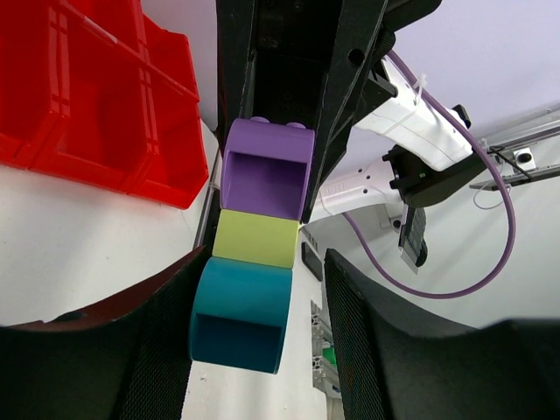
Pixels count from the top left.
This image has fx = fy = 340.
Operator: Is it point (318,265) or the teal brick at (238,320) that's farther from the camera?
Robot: I'd go with point (318,265).
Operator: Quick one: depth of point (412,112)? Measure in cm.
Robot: 34.9 cm or so.
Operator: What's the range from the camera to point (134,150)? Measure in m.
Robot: Its depth is about 0.434 m.
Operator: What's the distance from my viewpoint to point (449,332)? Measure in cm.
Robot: 6.4 cm.
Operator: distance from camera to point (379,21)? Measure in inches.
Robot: Depth: 6.1 in.
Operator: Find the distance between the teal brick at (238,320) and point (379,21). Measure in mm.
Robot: Best guess: 142 mm.
